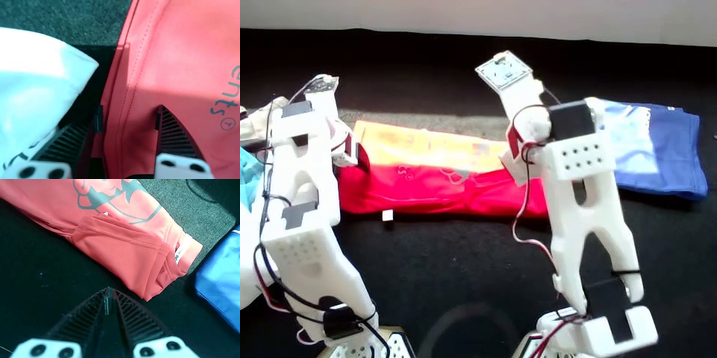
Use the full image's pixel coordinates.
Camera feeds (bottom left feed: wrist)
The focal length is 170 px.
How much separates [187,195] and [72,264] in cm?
20.1

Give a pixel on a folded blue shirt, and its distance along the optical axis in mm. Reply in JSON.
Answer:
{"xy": [221, 287], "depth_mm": 250}

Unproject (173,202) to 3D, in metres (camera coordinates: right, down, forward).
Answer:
(0.082, -0.096, 0.253)

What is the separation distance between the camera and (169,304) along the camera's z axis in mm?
284

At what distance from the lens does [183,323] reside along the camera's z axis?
292 mm

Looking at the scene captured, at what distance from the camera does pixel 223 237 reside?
0.265 meters

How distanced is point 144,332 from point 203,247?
22.6cm

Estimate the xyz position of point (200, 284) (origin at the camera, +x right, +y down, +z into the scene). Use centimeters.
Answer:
(11.9, 2.7, 24.8)

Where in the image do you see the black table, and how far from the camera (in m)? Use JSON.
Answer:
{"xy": [41, 264], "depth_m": 0.261}

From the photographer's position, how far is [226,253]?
24.7 centimetres

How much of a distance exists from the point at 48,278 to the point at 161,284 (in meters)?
0.174

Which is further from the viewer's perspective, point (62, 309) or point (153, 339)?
point (62, 309)

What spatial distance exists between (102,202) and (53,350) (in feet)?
0.697

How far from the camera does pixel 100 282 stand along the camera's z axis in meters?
0.268

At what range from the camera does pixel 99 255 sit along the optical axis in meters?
0.244

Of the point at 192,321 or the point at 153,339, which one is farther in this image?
the point at 192,321

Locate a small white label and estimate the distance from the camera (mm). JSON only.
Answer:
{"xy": [180, 253], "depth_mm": 250}

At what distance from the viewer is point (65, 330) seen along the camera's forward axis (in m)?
0.086

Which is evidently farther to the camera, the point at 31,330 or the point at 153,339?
the point at 31,330

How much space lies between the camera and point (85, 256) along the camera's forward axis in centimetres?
26.1
